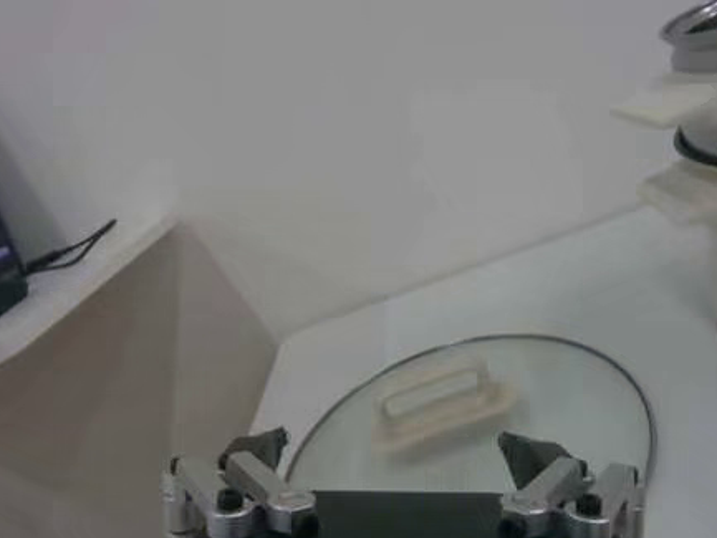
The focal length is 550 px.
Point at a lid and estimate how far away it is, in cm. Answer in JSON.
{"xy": [406, 436], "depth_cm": 38.6}
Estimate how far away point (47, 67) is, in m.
0.602
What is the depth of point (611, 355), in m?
0.433
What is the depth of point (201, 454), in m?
0.796
